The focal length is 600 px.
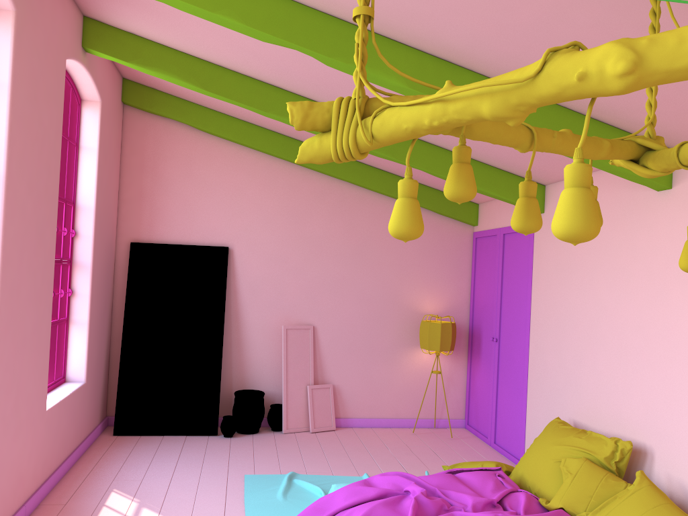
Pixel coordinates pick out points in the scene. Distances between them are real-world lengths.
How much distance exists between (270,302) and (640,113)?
15.7ft

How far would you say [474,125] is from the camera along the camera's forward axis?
1.88 meters

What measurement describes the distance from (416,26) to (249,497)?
3.92 metres

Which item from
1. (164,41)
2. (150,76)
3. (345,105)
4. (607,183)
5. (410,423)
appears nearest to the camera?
(345,105)

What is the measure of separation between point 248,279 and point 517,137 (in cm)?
574

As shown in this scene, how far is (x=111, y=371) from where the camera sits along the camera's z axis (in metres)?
7.10

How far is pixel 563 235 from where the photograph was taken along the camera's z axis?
50.6 inches

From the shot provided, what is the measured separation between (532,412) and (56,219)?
4.81 m

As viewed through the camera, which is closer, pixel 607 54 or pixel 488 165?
pixel 607 54

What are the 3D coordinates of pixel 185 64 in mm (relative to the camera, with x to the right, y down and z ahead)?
(-1455, -1838, 5456)

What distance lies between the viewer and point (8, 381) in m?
4.02

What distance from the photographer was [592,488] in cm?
410

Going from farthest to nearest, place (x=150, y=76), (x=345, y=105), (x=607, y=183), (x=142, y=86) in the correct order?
1. (x=142, y=86)
2. (x=150, y=76)
3. (x=607, y=183)
4. (x=345, y=105)

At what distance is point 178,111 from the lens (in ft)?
23.4

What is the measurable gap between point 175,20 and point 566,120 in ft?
10.2

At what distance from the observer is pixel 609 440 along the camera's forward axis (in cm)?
442

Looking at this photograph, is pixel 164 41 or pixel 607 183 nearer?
pixel 607 183

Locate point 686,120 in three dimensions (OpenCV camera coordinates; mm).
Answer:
(2153, -906, 3740)

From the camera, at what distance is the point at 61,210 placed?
5674mm

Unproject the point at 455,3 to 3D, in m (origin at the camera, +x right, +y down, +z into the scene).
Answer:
(0.61, -1.42, 3.25)

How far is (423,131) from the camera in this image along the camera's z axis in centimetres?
158

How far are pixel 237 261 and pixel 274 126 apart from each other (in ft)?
5.57

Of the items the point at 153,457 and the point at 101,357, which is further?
the point at 101,357
